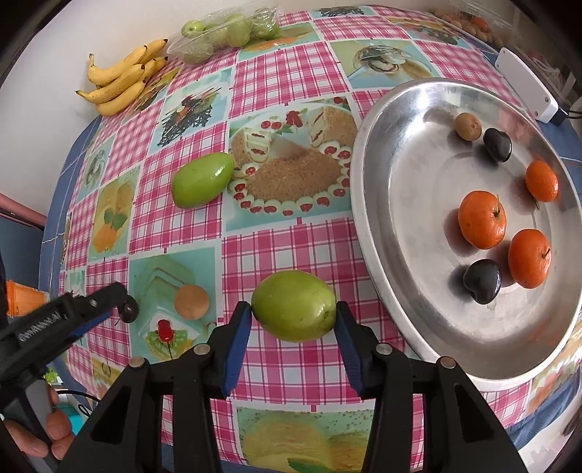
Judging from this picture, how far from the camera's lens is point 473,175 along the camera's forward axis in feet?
0.41

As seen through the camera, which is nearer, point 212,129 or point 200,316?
point 200,316

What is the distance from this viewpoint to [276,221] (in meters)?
0.16

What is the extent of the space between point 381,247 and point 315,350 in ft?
0.25

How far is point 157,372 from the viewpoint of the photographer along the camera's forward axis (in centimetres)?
6.4

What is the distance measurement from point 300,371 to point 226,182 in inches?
5.73

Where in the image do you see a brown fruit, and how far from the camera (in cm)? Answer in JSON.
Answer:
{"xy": [191, 302], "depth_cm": 14.1}

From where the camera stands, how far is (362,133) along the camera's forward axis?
11.9 centimetres

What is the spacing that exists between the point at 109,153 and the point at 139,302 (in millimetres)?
288

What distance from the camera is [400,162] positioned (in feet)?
0.45

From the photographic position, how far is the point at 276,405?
128 millimetres

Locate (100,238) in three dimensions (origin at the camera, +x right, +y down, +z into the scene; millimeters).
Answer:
(-255, -15, 220)

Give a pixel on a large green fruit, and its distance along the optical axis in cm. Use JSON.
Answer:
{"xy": [293, 305], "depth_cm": 10.2}

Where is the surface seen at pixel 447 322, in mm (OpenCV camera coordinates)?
(101, 46, 111)

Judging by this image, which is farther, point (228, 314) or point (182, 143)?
point (182, 143)

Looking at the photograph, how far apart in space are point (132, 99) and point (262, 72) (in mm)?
316

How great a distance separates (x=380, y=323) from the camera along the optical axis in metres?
0.12

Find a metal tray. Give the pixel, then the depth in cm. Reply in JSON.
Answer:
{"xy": [400, 218], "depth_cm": 13.3}

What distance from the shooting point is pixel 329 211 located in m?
0.15

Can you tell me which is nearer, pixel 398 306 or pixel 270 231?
pixel 398 306
